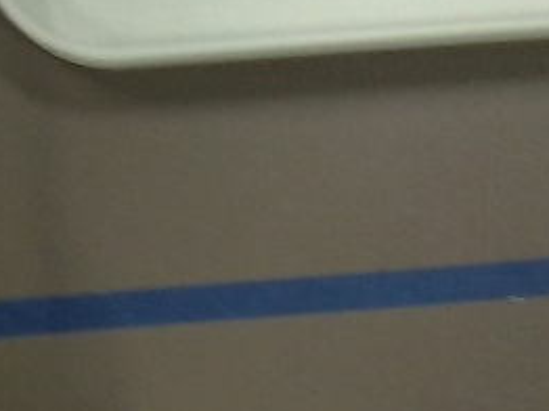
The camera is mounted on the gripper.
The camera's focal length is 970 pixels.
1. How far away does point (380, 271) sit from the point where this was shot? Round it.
Roughly 0.27 m.
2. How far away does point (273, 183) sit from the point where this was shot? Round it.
Roughly 0.27 m.
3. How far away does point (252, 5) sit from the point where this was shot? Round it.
Roughly 0.27 m.
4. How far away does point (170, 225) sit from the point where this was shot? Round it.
Roughly 0.26 m.
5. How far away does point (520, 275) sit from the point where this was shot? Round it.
Roughly 0.27 m.
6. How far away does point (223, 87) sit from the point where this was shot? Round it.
Roughly 0.27 m.
